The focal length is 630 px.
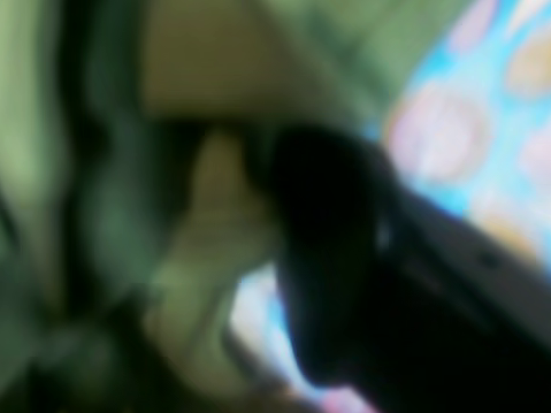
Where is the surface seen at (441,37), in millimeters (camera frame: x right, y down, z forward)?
(26, -28, 115)

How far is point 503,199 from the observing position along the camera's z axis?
4.52 inches

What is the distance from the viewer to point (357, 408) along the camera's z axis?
0.414ft

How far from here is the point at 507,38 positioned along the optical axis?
11.3 cm

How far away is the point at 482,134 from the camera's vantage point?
0.115 metres

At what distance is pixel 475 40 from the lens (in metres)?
0.114

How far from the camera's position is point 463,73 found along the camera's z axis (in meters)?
0.115

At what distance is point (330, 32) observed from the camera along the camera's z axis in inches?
4.64

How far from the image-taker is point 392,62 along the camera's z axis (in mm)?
117

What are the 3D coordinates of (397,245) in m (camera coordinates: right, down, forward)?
(0.013, 0.004, 0.080)

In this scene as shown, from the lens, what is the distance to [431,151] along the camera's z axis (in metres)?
0.117

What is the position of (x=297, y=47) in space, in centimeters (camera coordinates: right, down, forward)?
(0.3, -2.8, 11.6)
